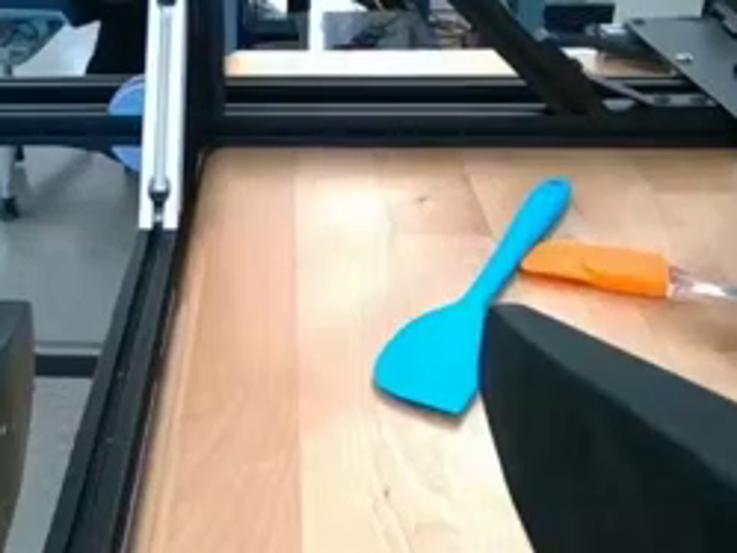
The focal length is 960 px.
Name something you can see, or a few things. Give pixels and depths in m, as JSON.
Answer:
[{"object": "orange-handled steel turner", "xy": [605, 270], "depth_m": 0.443}]

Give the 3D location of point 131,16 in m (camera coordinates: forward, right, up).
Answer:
(1.966, -0.503, 0.555)

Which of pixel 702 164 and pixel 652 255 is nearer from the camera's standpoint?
pixel 652 255

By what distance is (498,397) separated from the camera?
0.109 metres

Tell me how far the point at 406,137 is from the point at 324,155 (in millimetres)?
51

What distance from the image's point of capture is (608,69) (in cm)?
68.9

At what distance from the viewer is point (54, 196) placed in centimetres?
234.2

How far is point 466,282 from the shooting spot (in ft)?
1.452

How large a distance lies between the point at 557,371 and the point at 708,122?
524 millimetres

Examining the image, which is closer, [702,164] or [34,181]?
[702,164]

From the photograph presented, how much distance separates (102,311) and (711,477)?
1.903 meters

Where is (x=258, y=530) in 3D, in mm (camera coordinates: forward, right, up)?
(304, -35, -78)

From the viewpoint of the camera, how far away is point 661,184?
0.540 meters

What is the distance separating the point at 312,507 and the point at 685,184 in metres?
0.314

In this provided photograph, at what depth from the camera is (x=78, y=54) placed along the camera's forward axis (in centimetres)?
206.6

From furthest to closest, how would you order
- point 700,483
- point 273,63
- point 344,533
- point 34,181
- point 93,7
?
point 34,181
point 93,7
point 273,63
point 344,533
point 700,483

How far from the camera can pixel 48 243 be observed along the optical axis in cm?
212.5

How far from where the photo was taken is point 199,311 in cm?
40.8
